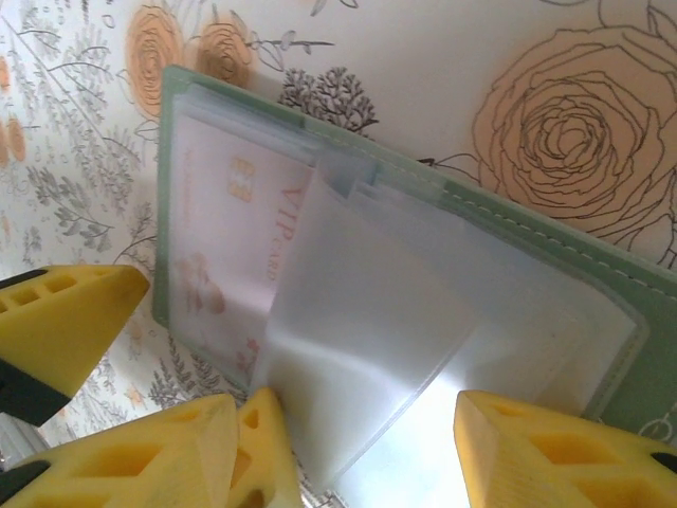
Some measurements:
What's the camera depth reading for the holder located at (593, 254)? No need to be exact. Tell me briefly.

Its depth is about 8 cm.

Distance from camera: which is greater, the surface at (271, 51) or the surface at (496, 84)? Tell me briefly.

The surface at (271, 51) is more distant.

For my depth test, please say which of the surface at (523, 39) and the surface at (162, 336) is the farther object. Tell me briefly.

Farther: the surface at (162, 336)

